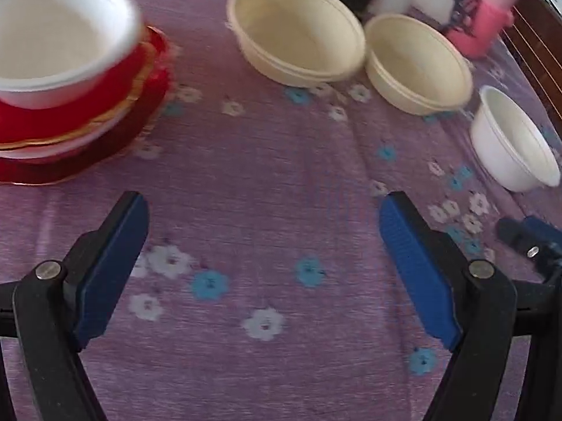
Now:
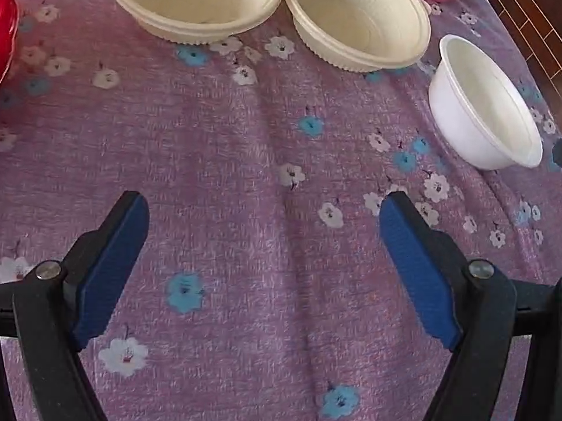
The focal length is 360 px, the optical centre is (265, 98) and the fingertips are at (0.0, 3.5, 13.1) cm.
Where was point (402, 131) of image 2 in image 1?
[452, 161]
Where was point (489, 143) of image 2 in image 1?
[520, 169]
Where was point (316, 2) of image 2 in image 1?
[385, 57]
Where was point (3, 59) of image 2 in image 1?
[160, 82]
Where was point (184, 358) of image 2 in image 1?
[310, 324]
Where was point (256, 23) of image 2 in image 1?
[349, 72]
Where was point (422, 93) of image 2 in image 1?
[465, 132]
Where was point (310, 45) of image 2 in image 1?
[382, 92]
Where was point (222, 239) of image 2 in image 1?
[333, 233]
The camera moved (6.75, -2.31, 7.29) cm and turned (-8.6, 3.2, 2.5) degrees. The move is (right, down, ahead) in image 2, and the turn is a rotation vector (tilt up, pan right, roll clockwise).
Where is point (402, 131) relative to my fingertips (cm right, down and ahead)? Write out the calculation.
In image 1: (452, 161)
Lens distortion: too large to triangulate
Depth ≈ 29.8 cm
Right of the camera ≈ 12.1 cm
Down from the camera ≈ 2.9 cm
Offset = (right, down, depth) − fingertips = (12.1, 2.9, 29.8) − (0.0, 3.5, 13.1) = (12.1, -0.6, 16.7) cm
Would the fingertips close on that exact spot? no
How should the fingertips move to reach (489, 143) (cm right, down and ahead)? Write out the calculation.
In image 1: (520, 169)
Lens distortion: too large to triangulate
Depth ≈ 24.4 cm
Right of the camera ≈ 17.8 cm
Down from the camera ≈ 3.6 cm
Offset = (right, down, depth) − fingertips = (17.8, 3.6, 24.4) − (0.0, 3.5, 13.1) = (17.8, 0.1, 11.3) cm
Would the fingertips close on that exact spot? no
